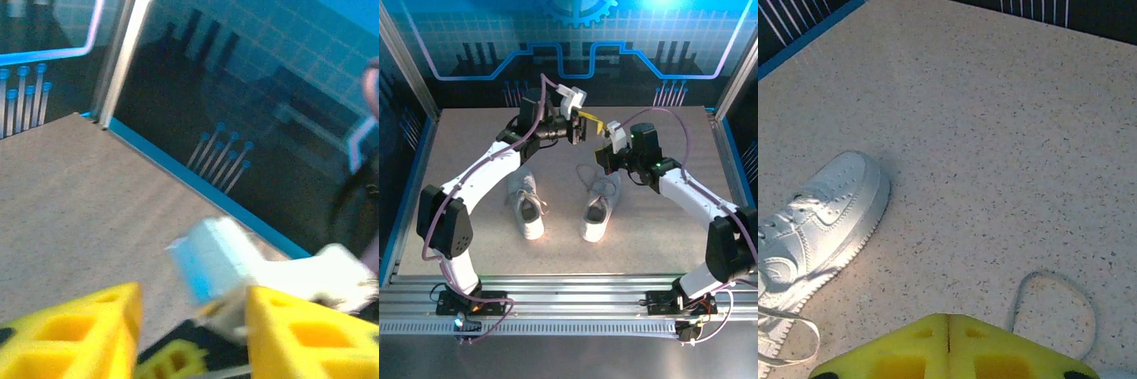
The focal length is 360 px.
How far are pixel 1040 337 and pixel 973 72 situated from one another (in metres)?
0.341

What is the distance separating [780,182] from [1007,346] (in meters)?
0.438

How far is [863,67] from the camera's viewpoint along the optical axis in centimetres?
55.7

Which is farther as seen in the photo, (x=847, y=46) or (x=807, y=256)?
(x=847, y=46)

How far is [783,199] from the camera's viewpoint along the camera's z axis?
16.92 inches

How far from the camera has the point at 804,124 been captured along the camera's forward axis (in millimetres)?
508

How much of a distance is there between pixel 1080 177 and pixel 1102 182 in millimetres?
21

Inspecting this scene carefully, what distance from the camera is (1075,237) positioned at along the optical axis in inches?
12.35

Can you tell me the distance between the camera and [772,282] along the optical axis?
11.28 inches

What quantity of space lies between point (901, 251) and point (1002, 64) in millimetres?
282

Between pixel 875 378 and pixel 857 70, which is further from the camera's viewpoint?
pixel 857 70

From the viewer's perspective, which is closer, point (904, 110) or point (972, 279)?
point (972, 279)

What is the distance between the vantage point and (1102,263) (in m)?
0.294

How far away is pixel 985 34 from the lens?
1.722 feet

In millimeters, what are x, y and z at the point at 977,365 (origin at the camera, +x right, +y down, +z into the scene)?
(6, 34, 68)

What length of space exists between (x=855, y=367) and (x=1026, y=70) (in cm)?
44.8

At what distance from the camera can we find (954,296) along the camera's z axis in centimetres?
30.9

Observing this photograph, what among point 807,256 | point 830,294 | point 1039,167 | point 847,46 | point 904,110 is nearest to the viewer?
point 807,256

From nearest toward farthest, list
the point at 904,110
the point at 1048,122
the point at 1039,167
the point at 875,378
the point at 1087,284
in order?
the point at 875,378
the point at 1087,284
the point at 1039,167
the point at 1048,122
the point at 904,110

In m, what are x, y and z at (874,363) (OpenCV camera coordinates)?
(-0.014, 0.033, 0.069)

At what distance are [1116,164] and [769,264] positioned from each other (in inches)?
12.63

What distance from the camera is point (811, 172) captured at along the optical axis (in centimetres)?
44.6

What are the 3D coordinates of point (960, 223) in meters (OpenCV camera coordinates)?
(0.013, 0.033, 0.350)
